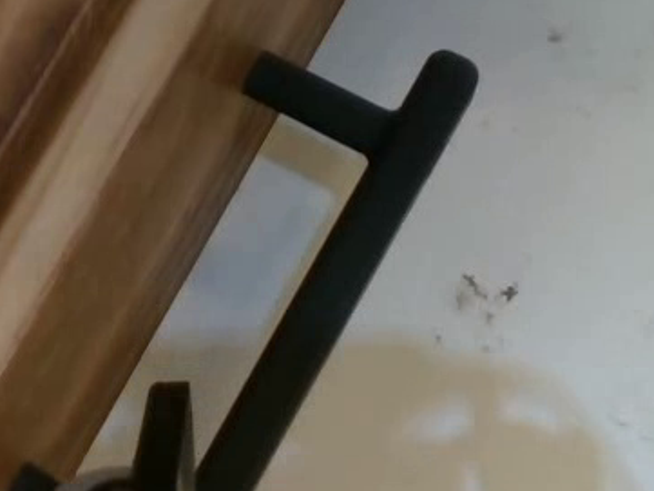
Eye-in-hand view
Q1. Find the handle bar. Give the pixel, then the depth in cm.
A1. [346, 279], 28.7 centimeters

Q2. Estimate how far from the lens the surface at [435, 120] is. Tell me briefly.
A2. The camera is separated from the surface at [435, 120] by 29.1 centimeters.

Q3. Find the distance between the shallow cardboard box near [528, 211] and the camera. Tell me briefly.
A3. I can't tell, because I don't see any shallow cardboard box.

